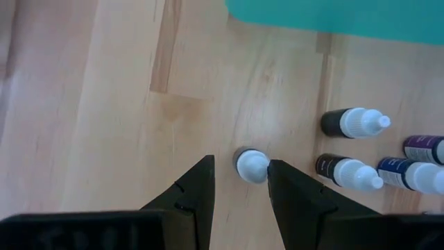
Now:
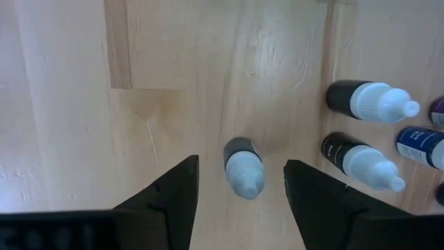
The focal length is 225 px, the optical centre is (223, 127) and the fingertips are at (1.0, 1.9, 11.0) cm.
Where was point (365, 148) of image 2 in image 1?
[351, 159]
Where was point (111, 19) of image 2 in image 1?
[162, 39]
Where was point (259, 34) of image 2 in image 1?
[272, 68]
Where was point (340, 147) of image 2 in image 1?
[331, 161]
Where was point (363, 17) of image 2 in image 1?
[350, 67]
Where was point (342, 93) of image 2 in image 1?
[333, 116]
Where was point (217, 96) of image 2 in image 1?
[234, 109]
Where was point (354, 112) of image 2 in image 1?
[343, 130]
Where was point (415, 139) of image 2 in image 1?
[392, 164]
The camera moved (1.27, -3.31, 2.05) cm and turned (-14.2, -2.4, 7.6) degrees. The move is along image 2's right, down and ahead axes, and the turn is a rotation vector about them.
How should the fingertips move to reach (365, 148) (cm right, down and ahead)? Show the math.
Same point in image 1: (351, 159)
Lens distortion: small
Without the rotation = (351, 159) rotated by (14.2, 2.4, -7.6) degrees = (364, 85)
Shift in y = 85 - 148 = -63 px
Pixels from centre = 85 - 127 = -42 px
Depth = (focal length · move down - pixels from centre · move ahead) / shift = (225 · (-3.31) - (-42) · 2.05) / (-63) = (-744.75 - (-86.1)) / (-63) = -658.65 / (-63) = 10.5 cm
Right of the camera = (x - centre x) · depth / focal length = (365 - 223) · 10.5 / 225 = 6.6 cm
Down from the camera = (y - centre y) · depth / focal length = (148 - 127) · 10.5 / 225 = 1.0 cm
From the fingertips = (right, down, depth) - fingertips = (6.6, 1.0, 10.5) - (1.0, 1.9, 11.0) = (5.6, -0.9, -0.5) cm
If I closed now, would that point be between the fingertips? no
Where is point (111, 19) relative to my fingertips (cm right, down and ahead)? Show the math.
Same point in image 1: (162, 39)
Lens distortion: small
Without the rotation = (162, 39) rotated by (14.2, 2.4, -7.6) degrees = (148, -22)
Shift in y = -22 - 19 = -41 px
Pixels from centre = -22 - 127 = -149 px
Depth = (focal length · move down - pixels from centre · move ahead) / shift = (225 · (-3.31) - (-149) · 2.05) / (-41) = (-744.75 - (-305.45)) / (-41) = -439.3 / (-41) = 10.7 cm
Right of the camera = (x - centre x) · depth / focal length = (111 - 223) · 10.7 / 225 = -5.3 cm
Down from the camera = (y - centre y) · depth / focal length = (19 - 127) · 10.7 / 225 = -5.1 cm
From the fingertips = (right, down, depth) - fingertips = (-5.3, -5.1, 10.7) - (1.0, 1.9, 11.0) = (-6.3, -7.0, -0.3) cm
If I closed now, would that point be between the fingertips? no
